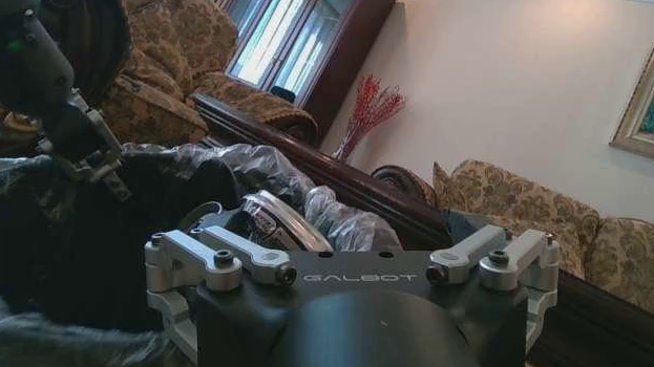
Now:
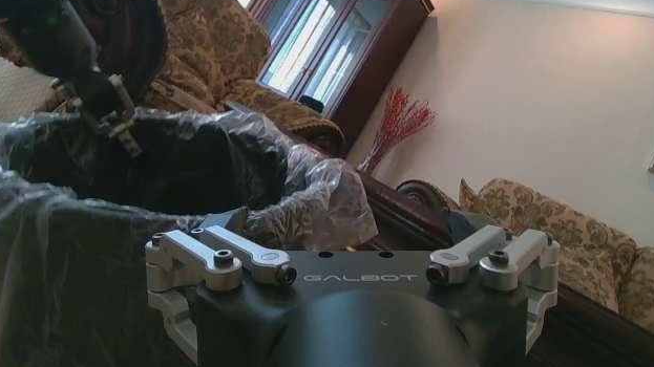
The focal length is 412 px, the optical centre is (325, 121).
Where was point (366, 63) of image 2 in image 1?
[336, 51]
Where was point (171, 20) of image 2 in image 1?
[133, 13]
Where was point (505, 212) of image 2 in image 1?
[477, 192]
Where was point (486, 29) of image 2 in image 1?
[453, 14]
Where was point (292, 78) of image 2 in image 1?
[262, 68]
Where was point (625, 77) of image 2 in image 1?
[585, 56]
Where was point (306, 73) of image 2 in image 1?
[276, 64]
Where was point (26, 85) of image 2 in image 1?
out of view
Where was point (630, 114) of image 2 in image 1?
[591, 92]
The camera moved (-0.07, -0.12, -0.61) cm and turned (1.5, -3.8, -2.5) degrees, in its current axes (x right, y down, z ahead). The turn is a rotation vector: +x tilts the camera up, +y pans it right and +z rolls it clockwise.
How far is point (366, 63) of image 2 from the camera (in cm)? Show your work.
Match in image 1: (336, 51)
Lens distortion: small
With the camera's turn undone = (336, 51) rotated by (-1.5, 3.8, 2.5) degrees = (366, 63)
Disparity in x = 366 - 366 = 0 px, too small to triangulate
Depth by eye: about 295.3 cm
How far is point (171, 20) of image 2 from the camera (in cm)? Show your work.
Match in image 1: (133, 13)
Lens distortion: small
With the camera's turn undone = (133, 13) rotated by (-1.5, 3.8, 2.5) degrees = (171, 20)
Disparity in x = 171 - 171 = 0 px, too small to triangulate
Depth by eye: about 161.1 cm
